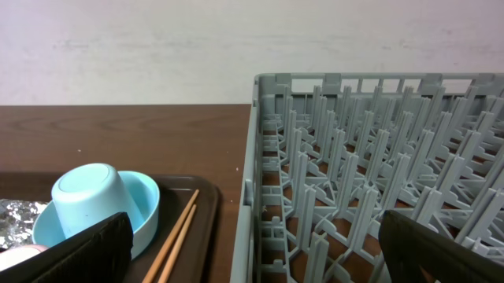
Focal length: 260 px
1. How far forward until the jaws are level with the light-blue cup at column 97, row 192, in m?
about 0.122 meters
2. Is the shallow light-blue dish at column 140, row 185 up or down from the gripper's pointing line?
down
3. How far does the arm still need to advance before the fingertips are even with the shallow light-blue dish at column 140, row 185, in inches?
about 7.4 inches
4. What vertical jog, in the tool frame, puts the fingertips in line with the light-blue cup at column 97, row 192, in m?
0.071 meters down
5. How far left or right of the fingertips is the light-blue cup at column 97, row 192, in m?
0.143 meters left
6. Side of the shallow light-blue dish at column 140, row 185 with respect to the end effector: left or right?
left
